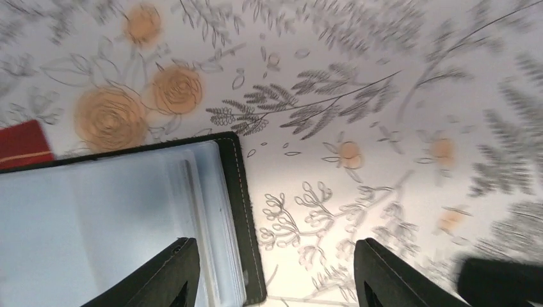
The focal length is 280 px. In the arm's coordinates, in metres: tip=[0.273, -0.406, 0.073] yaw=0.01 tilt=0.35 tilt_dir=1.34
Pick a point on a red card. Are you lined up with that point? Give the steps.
Red card: pixel (25, 149)
Spot straight below the gripper: (268, 200)
Gap right in the picture: about -0.135 m
Gap up in the picture: about 0.033 m
Picture right, in the arm's axes = (cos(yaw), sin(yaw)) = (cos(0.01), sin(0.01)) = (1.000, 0.010)
Picture up, in the arm's axes = (-sin(yaw), cos(yaw)) = (-0.010, 1.000)
Move = gap right * picture right + gap up * picture up = -0.135 * (1.000, 0.010) + 0.033 * (-0.010, 1.000) = (-0.135, 0.032) m
New position = tip + move = (0.273, -0.406) + (-0.135, 0.032) = (0.138, -0.374) m
Length of the move = sqrt((-0.135)^2 + 0.032^2) = 0.139 m
Lined up (within 0.02 m)? 0.139 >= 0.02, so no
